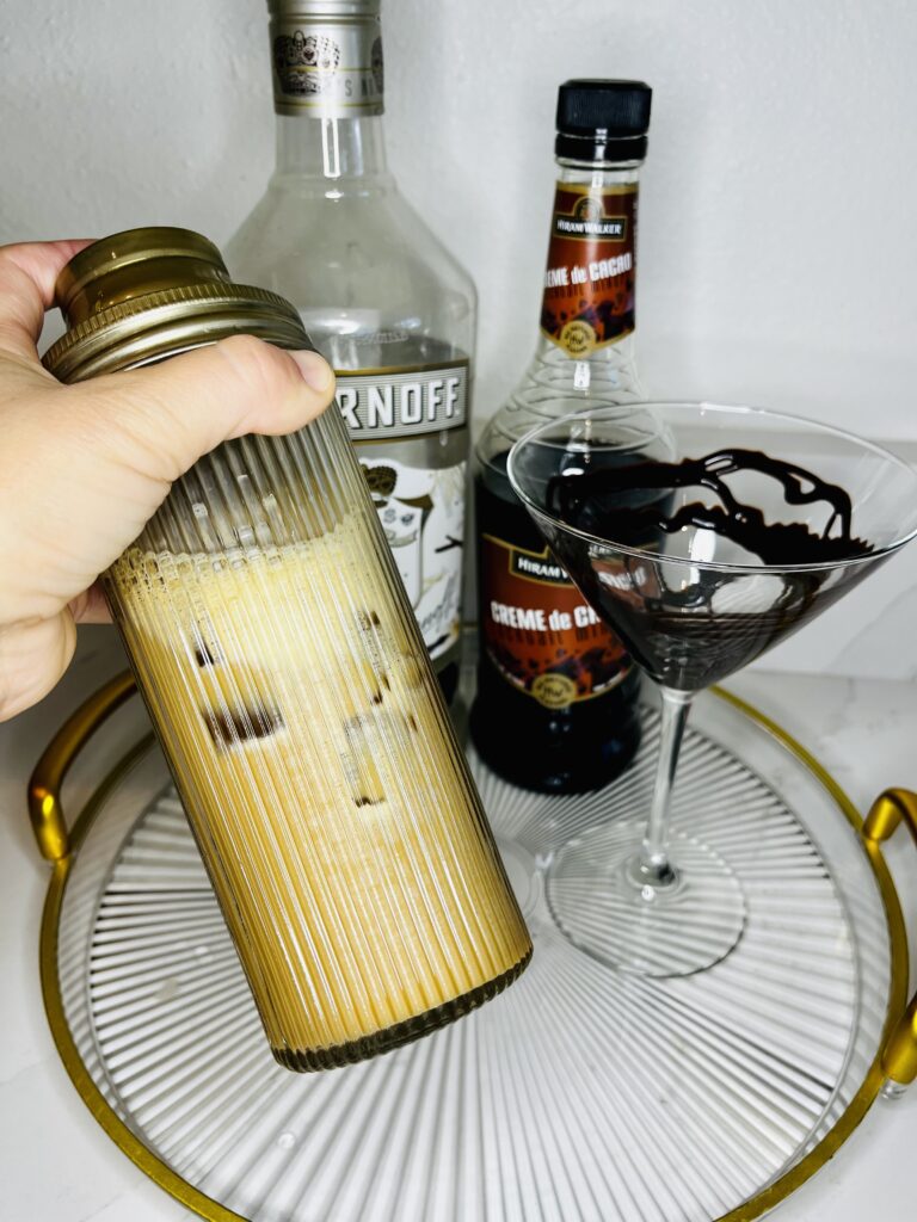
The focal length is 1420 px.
Measured from the camera, the closer of the creme de cacao bottle at [573, 369] and the gold metal shaker lid at [155, 304] is the gold metal shaker lid.
From the lens, the ribbed glass cocktail shaker at [296, 693] is about 408 millimeters away.
The vector from the creme de cacao bottle at [573, 369] to the ribbed glass cocktail shaker at [296, 693] has a length of 202 millimeters.
The actual distance between the black bottle cap at [603, 119] and the gold metal shaker lid at [155, 304] is close to 181 millimeters.
